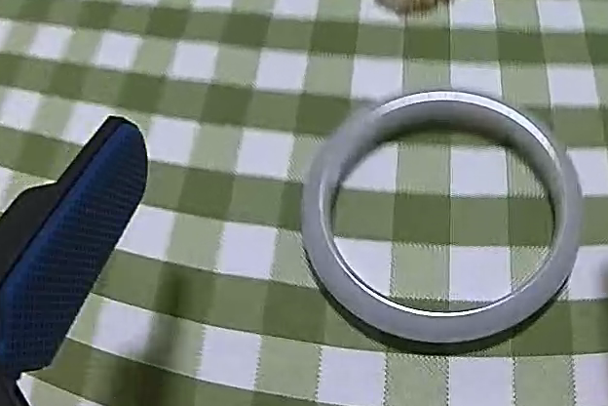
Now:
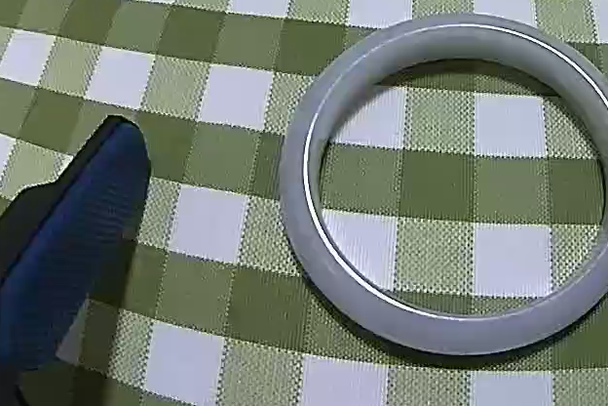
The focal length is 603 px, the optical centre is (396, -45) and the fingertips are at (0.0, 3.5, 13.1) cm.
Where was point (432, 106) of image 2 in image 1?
[418, 159]
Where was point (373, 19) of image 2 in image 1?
[371, 92]
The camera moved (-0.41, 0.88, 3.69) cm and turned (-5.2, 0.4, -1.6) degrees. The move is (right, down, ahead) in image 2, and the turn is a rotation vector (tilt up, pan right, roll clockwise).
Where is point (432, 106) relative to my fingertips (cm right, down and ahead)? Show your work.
Match in image 1: (418, 159)
Lens distortion: small
With the camera's turn undone = (418, 159) rotated by (5.2, -0.4, 1.6) degrees = (408, 100)
Parallax in x = 408 − 432 = -24 px
Pixels from centre = 408 − 396 = 12 px
Depth = (focal length × move right − pixels from centre × move ahead) ÷ parallax = (603 × (-0.41) − 12 × 3.69) ÷ (-24) = (-247.23 − 44.28) ÷ (-24) = -291.51 ÷ (-24) = 12.1 cm
Right of the camera = (x − centre x) × depth ÷ focal length = (432 − 396) × 12.1 ÷ 603 = 0.7 cm
Down from the camera = (y − centre y) × depth ÷ focal length = (106 − (-45)) × 12.1 ÷ 603 = 3.0 cm
Offset = (right, down, depth) − fingertips = (0.7, 3.0, 12.1) − (0.0, 3.5, 13.1) = (0.7, -0.5, -1.0) cm
Would closing now pinch that exact spot? yes
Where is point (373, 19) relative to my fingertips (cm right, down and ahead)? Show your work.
Match in image 1: (371, 92)
Lens distortion: too large to triangulate
Estimated depth ≈ 13.7 cm
Right of the camera = (x − centre x) × depth ÷ focal length = (373 − 396) × 13.7 ÷ 603 = -0.5 cm
Down from the camera = (y − centre y) × depth ÷ focal length = (19 − (-45)) × 13.7 ÷ 603 = 1.5 cm
Offset = (right, down, depth) − fingertips = (-0.5, 1.5, 13.7) − (0.0, 3.5, 13.1) = (-0.5, -2.0, 0.6) cm
Would closing now pinch that exact spot? maybe
